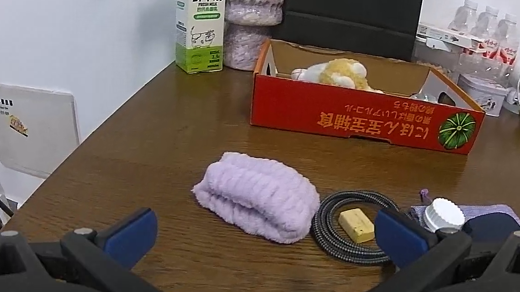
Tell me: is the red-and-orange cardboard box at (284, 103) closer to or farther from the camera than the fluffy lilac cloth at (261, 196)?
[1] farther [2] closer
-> [1] farther
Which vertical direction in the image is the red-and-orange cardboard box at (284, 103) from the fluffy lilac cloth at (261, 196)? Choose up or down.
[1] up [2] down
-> [1] up
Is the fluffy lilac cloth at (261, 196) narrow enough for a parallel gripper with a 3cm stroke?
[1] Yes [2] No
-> [2] No
